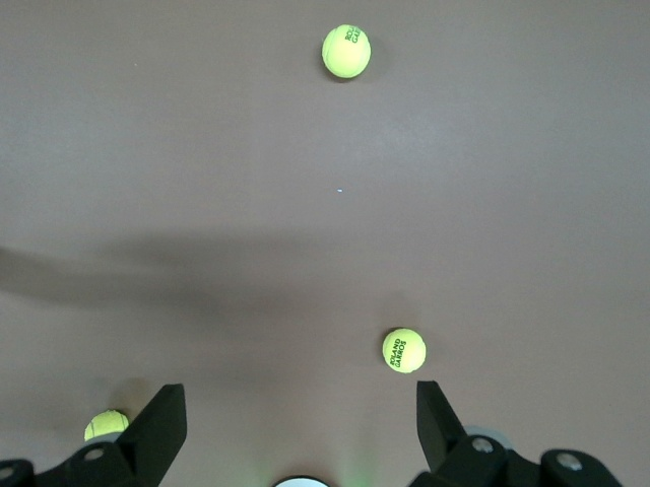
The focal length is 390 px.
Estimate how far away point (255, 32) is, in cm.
58.3
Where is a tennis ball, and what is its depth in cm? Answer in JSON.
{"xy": [346, 46], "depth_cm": 52.9}
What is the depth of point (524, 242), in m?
0.632
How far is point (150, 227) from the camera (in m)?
0.636
